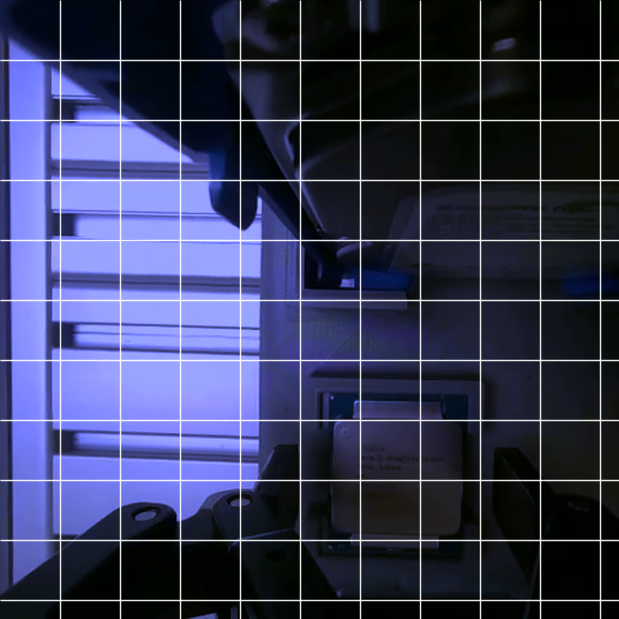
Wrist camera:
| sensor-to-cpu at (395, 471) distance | 6 in |
